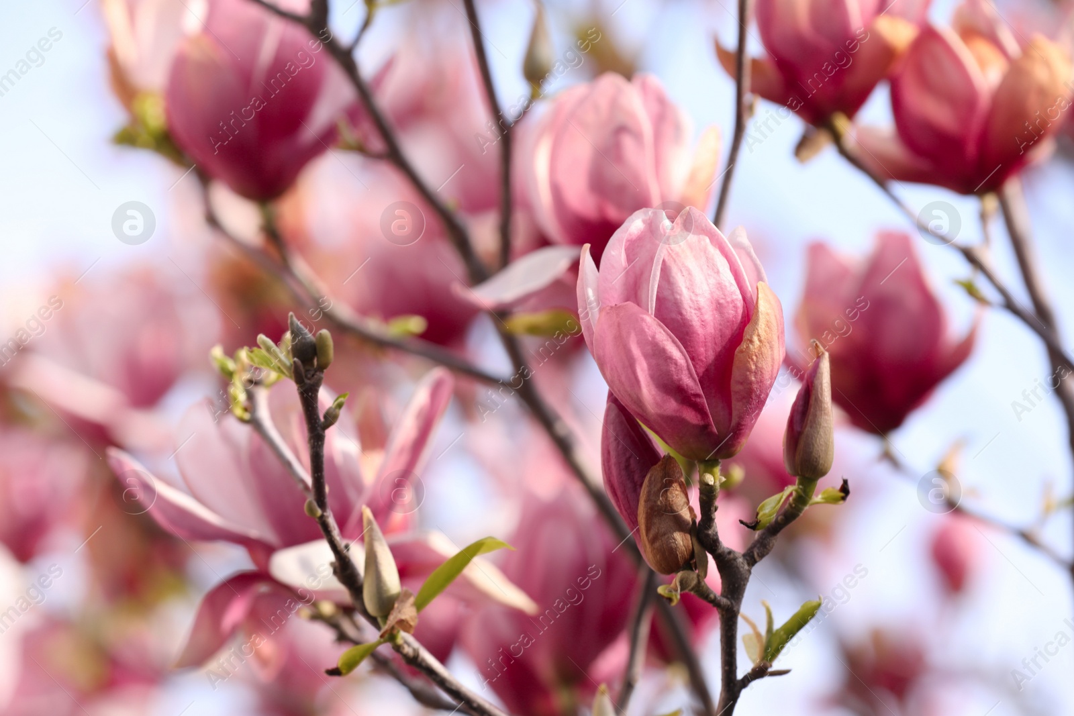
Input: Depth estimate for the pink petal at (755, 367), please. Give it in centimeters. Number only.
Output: 31.3
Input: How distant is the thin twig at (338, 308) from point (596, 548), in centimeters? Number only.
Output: 13.7
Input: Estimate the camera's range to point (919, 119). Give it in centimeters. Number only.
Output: 44.4
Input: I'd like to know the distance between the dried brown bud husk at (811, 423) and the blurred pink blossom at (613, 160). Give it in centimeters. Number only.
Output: 13.2
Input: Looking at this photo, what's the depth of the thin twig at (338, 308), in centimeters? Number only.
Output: 51.1
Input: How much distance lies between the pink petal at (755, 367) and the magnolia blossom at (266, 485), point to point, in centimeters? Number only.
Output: 15.3
